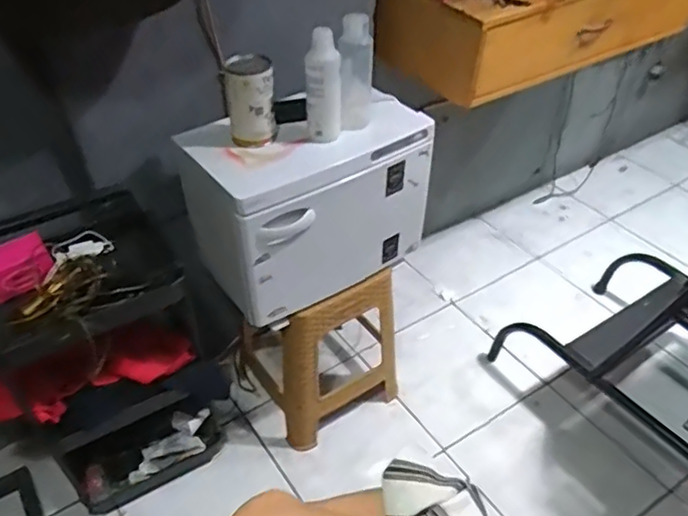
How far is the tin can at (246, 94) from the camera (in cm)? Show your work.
Endpoints: (248, 53), (253, 146)
Real size ~ 17.6 cm
Size in the image = sqrt((253 - 248)**2 + (146 - 53)**2) = 93 px
Focal length ~ 570 px
Distance from the camera = focal length * real size / size in the image = 570 * 17.6 / 93 = 107.9 cm
